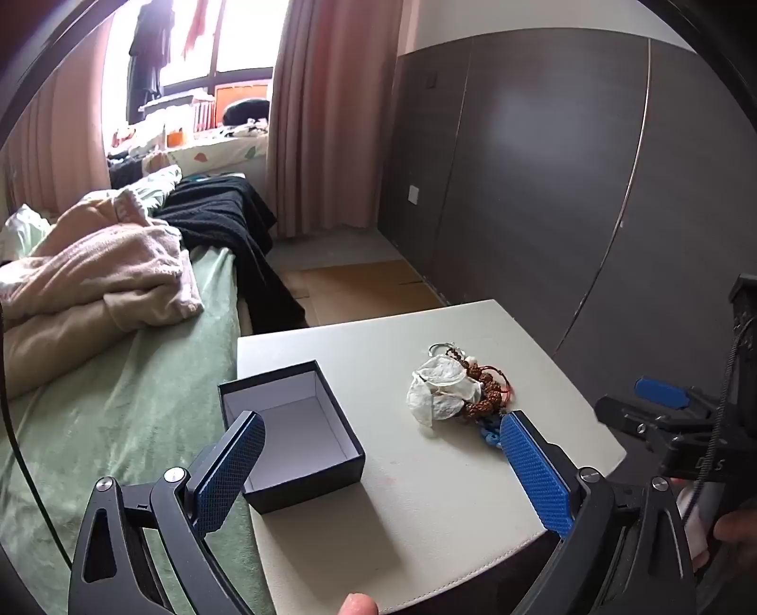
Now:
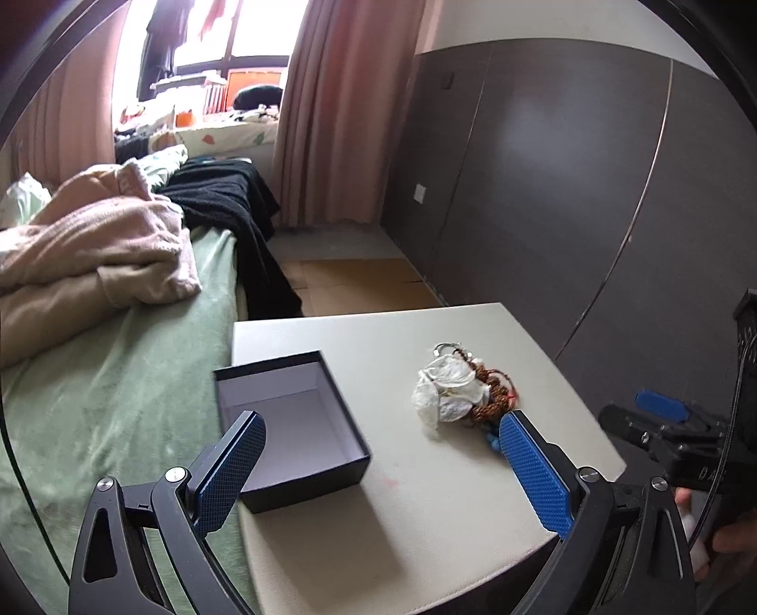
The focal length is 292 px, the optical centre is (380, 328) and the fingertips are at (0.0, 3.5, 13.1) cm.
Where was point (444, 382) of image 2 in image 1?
[436, 382]
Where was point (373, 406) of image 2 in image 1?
[369, 408]
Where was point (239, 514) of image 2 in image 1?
[249, 516]
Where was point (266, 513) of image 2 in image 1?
[273, 512]
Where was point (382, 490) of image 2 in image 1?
[380, 488]
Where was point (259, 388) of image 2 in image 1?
[262, 398]
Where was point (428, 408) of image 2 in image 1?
[422, 408]
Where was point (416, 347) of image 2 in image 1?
[410, 349]
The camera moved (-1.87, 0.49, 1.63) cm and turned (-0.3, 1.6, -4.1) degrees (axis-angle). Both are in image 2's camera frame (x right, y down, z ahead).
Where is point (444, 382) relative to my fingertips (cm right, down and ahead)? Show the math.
In image 1: (436, 382)
Lens distortion: small
Corrected for the turn = (436, 382) rotated by (0.3, -1.6, 4.1) degrees = (424, 384)
Shift in x = 424 - 444 = -20 px
Pixels from centre = 424 - 380 = 44 px
Depth = (focal length * move right - pixels from centre * move ahead) / shift = (292 * (-1.87) - 44 * 1.63) / (-20) = (-546.04 - 71.72) / (-20) = -617.76 / (-20) = 30.9 cm
Right of the camera: about 6.9 cm
Down from the camera: about 5.9 cm
Offset = (right, down, depth) - fingertips = (6.9, 5.9, 30.9) - (0.0, 3.5, 13.1) = (6.9, 2.4, 17.8) cm
Between the fingers? no
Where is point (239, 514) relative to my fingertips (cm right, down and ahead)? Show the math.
In image 1: (249, 516)
Lens distortion: too large to triangulate
Depth: about 18.4 cm
Right of the camera: about -11.7 cm
Down from the camera: about 15.4 cm
Offset = (right, down, depth) - fingertips = (-11.7, 15.4, 18.4) - (0.0, 3.5, 13.1) = (-11.7, 11.9, 5.3) cm
Between the fingers? no
